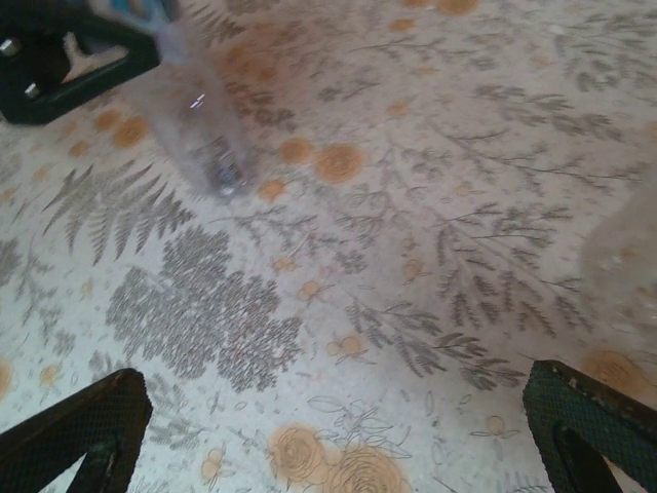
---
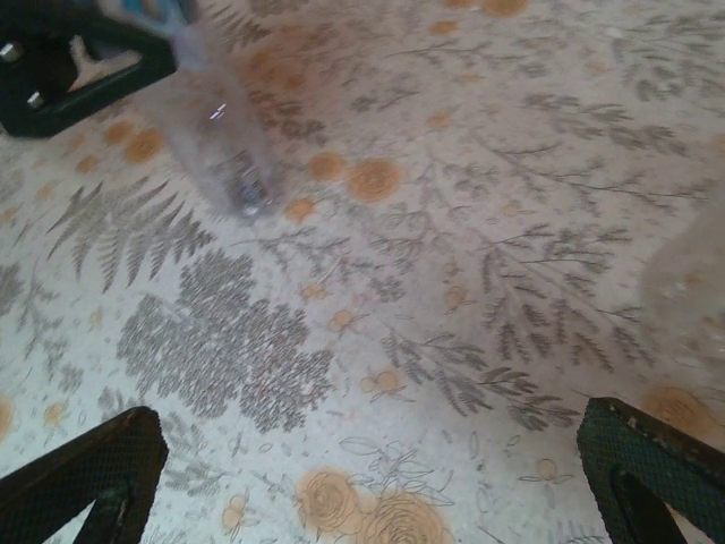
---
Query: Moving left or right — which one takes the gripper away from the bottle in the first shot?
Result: right
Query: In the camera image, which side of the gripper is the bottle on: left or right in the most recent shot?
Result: left
